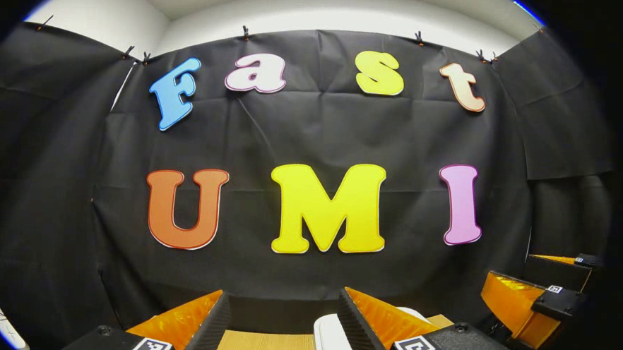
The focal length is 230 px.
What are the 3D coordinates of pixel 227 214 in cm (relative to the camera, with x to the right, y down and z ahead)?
(-26.1, 13.5, 65.5)

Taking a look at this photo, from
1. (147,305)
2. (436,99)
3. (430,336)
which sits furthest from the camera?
(436,99)

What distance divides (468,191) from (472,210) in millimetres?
80

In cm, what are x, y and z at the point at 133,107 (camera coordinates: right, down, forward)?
(-73.3, -35.4, 69.5)

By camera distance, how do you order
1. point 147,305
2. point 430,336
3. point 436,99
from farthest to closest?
point 436,99, point 147,305, point 430,336

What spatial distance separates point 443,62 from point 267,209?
1192 mm

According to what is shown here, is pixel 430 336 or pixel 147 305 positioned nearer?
pixel 430 336

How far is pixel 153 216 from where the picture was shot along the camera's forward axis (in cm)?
61.6

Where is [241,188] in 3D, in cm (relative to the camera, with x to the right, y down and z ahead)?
(-21.7, 4.7, 68.2)

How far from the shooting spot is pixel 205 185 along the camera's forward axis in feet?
2.205

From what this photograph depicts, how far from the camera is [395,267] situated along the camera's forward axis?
624mm

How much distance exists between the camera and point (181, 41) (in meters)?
0.880

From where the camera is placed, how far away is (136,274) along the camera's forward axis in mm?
547

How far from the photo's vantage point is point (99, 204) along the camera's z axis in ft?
1.719

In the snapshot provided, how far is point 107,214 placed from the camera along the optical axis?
52.7 cm

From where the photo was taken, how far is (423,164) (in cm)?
72.3

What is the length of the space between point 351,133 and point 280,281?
59.0 centimetres

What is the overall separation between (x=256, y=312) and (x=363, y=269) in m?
0.375

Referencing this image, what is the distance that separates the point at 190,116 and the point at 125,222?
504 millimetres

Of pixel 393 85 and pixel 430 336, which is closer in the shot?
pixel 430 336

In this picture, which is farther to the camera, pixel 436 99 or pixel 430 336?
pixel 436 99

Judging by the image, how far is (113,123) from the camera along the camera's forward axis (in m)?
0.622

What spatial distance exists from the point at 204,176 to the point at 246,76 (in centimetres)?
48.8
